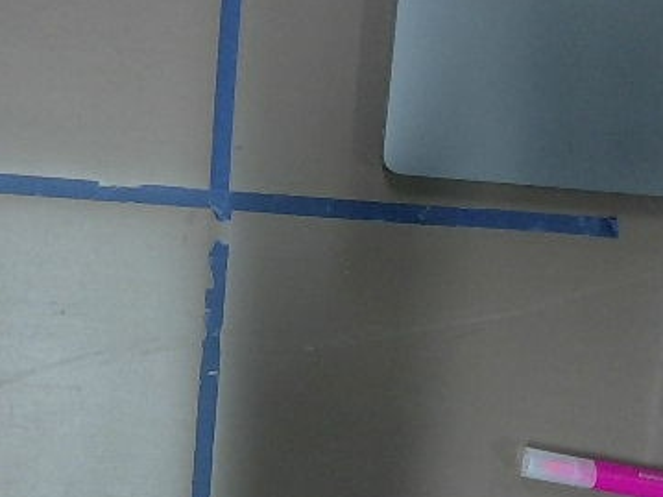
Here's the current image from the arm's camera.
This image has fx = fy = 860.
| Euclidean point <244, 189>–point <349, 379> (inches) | 4.5 |
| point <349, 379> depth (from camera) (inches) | 17.9 |
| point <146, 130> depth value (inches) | 16.9 |
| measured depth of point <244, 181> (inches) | 17.2 |
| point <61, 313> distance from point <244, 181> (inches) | 4.6 |
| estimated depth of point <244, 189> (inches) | 17.2 |
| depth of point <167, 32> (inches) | 16.8 |
